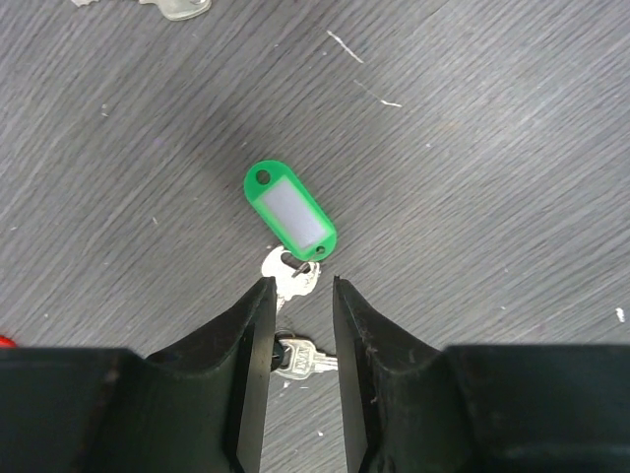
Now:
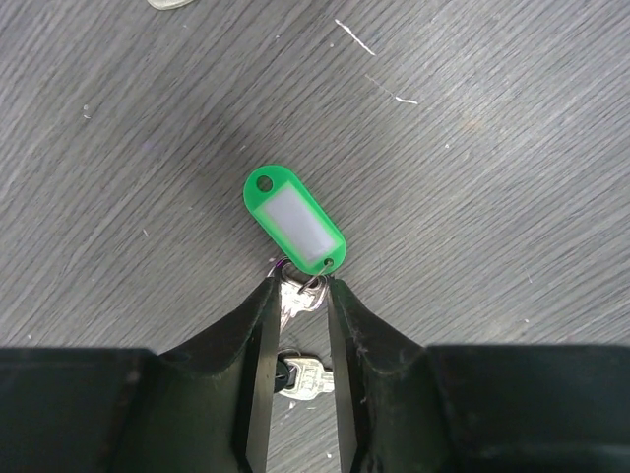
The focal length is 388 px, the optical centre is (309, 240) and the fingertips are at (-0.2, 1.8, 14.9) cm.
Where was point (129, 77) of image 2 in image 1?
[144, 79]
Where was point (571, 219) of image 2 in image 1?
[542, 213]
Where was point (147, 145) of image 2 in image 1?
[158, 140]
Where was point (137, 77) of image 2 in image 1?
[151, 79]
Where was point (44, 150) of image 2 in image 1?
[66, 144]
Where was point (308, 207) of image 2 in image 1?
[302, 199]
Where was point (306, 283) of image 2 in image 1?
[300, 268]
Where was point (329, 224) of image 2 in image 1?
[321, 214]
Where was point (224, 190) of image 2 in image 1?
[227, 182]
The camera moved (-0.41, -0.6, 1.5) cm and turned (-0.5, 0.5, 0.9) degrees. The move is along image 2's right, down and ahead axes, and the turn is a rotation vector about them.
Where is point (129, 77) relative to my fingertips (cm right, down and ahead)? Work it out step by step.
Match in image 1: (144, 79)
Lens distortion: small
Corrected for the turn = (144, 79) rotated by (0.5, -0.5, -0.9) degrees = (137, 77)
Parallax in x = 137 - 129 = 8 px, too small to triangulate
Estimated depth ~ 13.3 cm
Right of the camera ~ -6.3 cm
Down from the camera ~ -5.7 cm
From the fingertips = (right, down, depth) - fingertips = (-6.3, -5.7, 13.3) - (-0.2, 1.8, 14.9) = (-6.1, -7.5, -1.6) cm
Between the fingers? no
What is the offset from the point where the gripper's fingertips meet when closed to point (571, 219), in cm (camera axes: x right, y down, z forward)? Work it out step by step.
Match in image 1: (542, 213)
Lens distortion: small
Corrected for the turn = (542, 213) rotated by (0.5, -0.5, -0.9) degrees = (537, 206)
Parallax in x = 537 - 571 = -34 px
Pixels from centre = 537 - 309 = 228 px
Depth = (focal length * move right - pixels from centre * move ahead) / parallax = (388 * (-0.41) - 228 * 1.5) / (-34) = (-159.08 - 342) / (-34) = -501.08 / (-34) = 14.7 cm
Right of the camera ~ 10.1 cm
Down from the camera ~ -0.8 cm
From the fingertips = (right, down, depth) - fingertips = (10.1, -0.8, 14.7) - (-0.2, 1.8, 14.9) = (10.3, -2.6, -0.2) cm
Between the fingers? no
